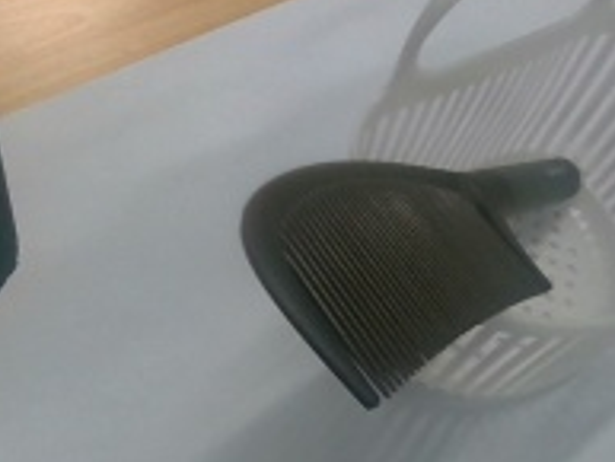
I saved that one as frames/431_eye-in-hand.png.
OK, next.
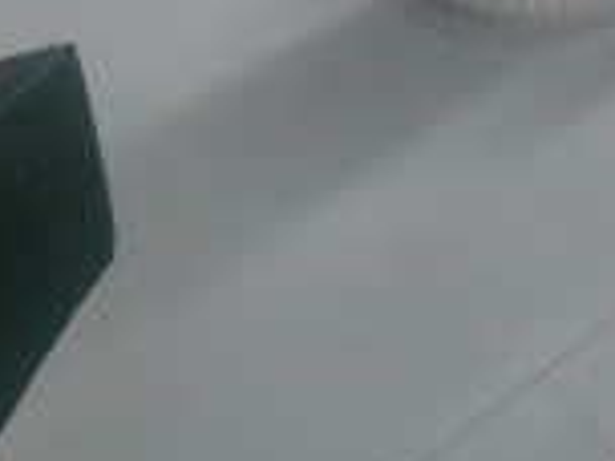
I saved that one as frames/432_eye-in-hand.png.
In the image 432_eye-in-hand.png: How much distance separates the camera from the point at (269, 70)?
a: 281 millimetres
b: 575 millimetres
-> a
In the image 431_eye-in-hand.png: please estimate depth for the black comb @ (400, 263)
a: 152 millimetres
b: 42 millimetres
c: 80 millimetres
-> a
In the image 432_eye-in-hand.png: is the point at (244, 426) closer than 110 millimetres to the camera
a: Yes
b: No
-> b
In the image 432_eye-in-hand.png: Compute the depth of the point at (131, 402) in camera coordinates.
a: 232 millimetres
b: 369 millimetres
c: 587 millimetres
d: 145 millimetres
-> a
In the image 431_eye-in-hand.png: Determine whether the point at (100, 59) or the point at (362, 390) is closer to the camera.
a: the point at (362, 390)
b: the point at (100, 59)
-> a
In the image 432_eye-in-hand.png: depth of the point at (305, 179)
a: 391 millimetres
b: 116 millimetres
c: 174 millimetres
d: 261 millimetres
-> d
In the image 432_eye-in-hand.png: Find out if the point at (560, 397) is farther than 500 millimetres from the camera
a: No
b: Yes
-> a
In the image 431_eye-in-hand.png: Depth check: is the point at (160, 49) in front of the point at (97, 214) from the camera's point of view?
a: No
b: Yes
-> a
